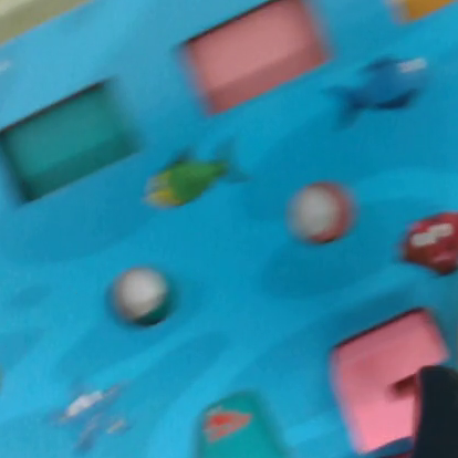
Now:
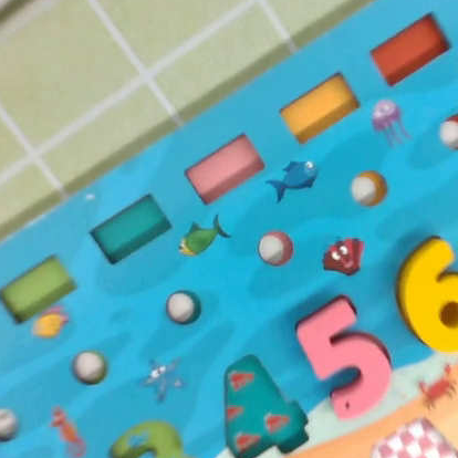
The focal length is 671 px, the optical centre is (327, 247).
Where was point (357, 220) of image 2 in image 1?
out of view
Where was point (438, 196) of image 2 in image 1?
out of view
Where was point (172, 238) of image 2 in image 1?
[138, 170]
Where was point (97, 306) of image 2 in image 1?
out of view
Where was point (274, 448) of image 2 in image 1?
out of view
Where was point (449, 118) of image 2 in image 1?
out of view
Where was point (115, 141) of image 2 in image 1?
out of view
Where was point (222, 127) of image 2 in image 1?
out of view
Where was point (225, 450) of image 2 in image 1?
out of view
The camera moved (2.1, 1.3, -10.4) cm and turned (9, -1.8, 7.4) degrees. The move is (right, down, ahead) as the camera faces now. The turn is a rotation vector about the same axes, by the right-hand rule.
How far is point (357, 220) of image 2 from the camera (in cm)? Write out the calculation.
In image 1: out of view, so can't triangulate
Depth by eye ≈ 23.3 cm
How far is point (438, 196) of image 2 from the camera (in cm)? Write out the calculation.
In image 1: out of view, so can't triangulate
Depth by eye ≈ 23.4 cm
